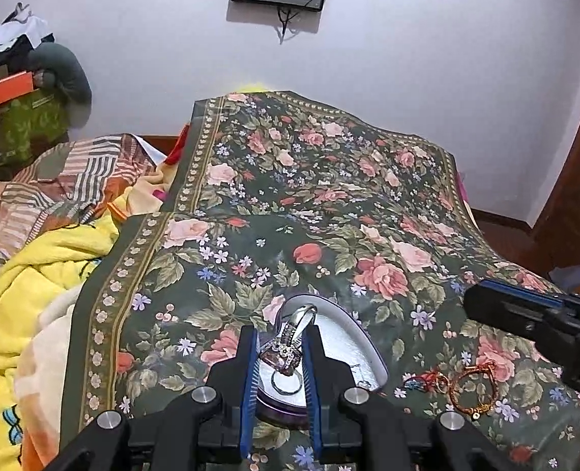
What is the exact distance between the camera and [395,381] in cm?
23.1

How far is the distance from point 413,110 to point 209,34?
3.481 feet

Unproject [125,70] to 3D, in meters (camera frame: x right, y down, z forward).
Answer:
(-0.776, -0.812, 1.202)

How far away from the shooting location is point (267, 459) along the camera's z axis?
15.8 centimetres

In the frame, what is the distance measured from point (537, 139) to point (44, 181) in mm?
2527

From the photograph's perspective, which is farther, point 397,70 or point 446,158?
point 397,70

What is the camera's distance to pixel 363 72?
52.31 inches

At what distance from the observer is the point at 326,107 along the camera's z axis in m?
0.817

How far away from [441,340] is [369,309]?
0.268 ft

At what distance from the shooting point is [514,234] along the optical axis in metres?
1.846

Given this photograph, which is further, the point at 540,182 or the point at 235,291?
the point at 540,182

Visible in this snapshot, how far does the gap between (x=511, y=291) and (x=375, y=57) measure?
4.862 ft

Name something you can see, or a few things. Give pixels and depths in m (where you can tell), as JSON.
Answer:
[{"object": "open heart-shaped tin", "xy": [357, 342], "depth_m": 0.224}, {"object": "yellow blanket", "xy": [27, 285], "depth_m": 0.267}, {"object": "plain silver ring", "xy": [285, 385]}, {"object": "gold bracelet", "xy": [474, 387]}]

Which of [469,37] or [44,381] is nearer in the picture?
[44,381]

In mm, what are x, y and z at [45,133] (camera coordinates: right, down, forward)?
(-1124, -498, 1062)

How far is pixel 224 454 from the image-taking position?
6.0 cm

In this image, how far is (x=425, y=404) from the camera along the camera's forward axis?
21.3cm

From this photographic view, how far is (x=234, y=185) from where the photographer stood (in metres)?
0.523
